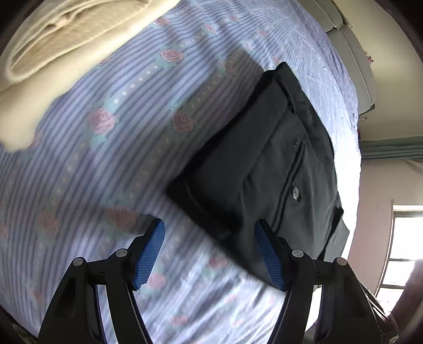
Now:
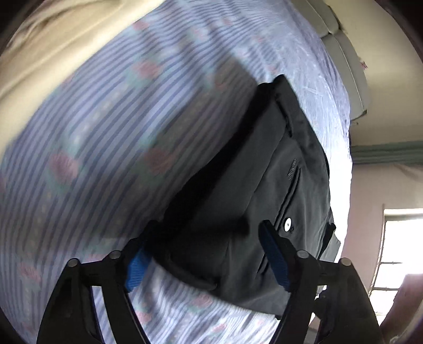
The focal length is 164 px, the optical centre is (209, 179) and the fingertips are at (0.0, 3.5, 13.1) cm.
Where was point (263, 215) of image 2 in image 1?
[271, 177]
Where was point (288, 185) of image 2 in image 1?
[293, 156]
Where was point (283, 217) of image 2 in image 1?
[290, 184]
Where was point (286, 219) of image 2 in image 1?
[294, 187]
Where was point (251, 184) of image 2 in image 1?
[258, 143]
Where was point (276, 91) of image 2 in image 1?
[277, 73]
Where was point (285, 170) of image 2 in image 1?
[290, 143]
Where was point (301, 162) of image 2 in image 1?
[305, 138]
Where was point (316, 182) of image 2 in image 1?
[322, 161]
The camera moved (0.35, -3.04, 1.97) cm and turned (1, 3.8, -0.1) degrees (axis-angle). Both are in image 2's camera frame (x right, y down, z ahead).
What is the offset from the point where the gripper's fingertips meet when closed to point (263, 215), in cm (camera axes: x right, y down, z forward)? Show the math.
Same point in image 1: (271, 177)
Lens distortion: small
Without the rotation = (271, 177) rotated by (-1, -3.8, 0.1) degrees = (259, 180)
Disparity in y = 180 - 215 = -35 px
Pixels from centre = 180 - 179 = 1 px
Depth = (focal length * move down - pixels from centre * move ahead) / disparity = (164 * (-3.04) - 1 * 1.97) / (-35) = (-498.56 - 1.97) / (-35) = -500.53 / (-35) = 14.3 cm
Right of the camera ≈ 4.9 cm
Down from the camera ≈ 3.3 cm
Offset = (right, down, depth) - fingertips = (4.9, 3.3, 14.3) - (0.0, 3.5, 13.1) = (4.9, -0.2, 1.2) cm
Is that point where the fingertips would close? maybe
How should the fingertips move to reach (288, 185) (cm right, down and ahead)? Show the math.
Same point in image 1: (293, 156)
Lens distortion: too large to triangulate
Depth ≈ 16.5 cm
Right of the camera ≈ 8.6 cm
Down from the camera ≈ 0.7 cm
Offset = (right, down, depth) - fingertips = (8.6, 0.7, 16.5) - (0.0, 3.5, 13.1) = (8.6, -2.8, 3.4) cm
Is that point where the fingertips would close? no
